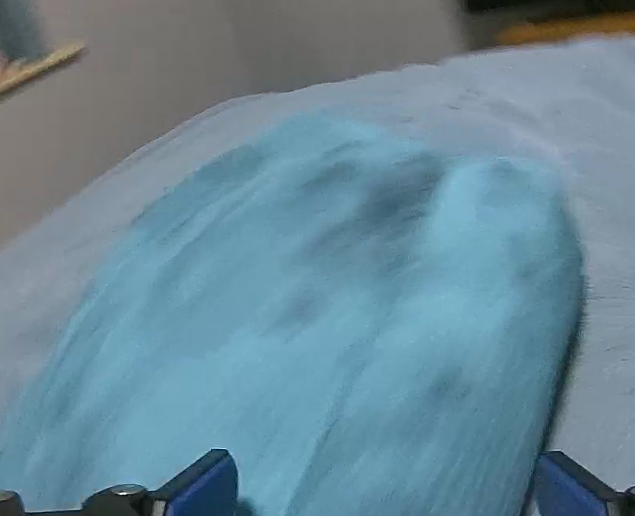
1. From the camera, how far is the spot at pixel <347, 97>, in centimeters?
Roughly 81.5 cm.
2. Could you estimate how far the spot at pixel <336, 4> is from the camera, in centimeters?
Maybe 200.9 cm.
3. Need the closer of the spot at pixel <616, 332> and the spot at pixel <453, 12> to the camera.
The spot at pixel <616, 332> is nearer.
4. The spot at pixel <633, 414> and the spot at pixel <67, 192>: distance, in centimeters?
My estimate is 195.8 cm.
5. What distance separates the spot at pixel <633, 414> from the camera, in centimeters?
About 22.1 cm.
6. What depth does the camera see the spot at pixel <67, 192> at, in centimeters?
Approximately 188.0 cm.
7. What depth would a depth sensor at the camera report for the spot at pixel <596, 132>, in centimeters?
Roughly 47.8 cm from the viewpoint.
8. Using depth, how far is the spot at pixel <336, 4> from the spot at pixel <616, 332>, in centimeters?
200.1 cm or so.
